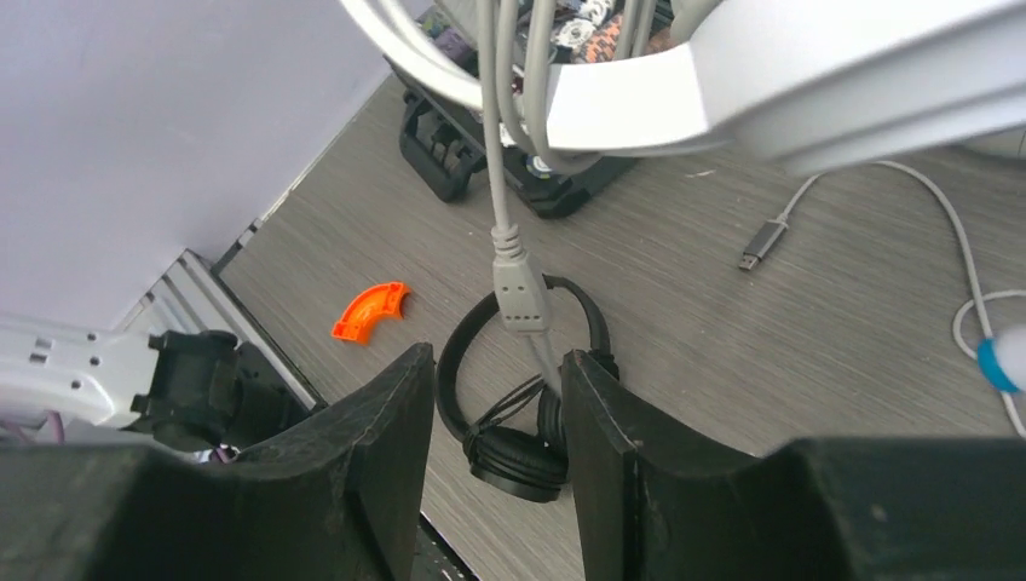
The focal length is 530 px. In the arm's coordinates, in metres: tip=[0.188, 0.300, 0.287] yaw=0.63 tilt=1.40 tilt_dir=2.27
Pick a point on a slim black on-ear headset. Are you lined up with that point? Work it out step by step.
Slim black on-ear headset: at (518, 459)
Where the gripper would land if it went straight down: (641, 495)
Error right in the picture ≈ -0.069 m
Error up in the picture ≈ 0.018 m
Picture right, in the arm's axes = (cos(yaw), sin(yaw)) = (cos(0.63), sin(0.63)) = (0.808, 0.589)
Picture up, in the arm's axes = (-sin(yaw), cos(yaw)) = (-0.589, 0.808)
Move = error right × picture right + error up × picture up = -0.069 × (0.808, 0.589) + 0.018 × (-0.589, 0.808) = (-0.066, -0.026) m
New position = tip + move = (0.188, 0.300) + (-0.066, -0.026) = (0.122, 0.274) m
Length of the move = √((-0.066)² + (-0.026)²) = 0.071 m
Lined up (within 0.02 m)? 0.071 ≥ 0.02, so no
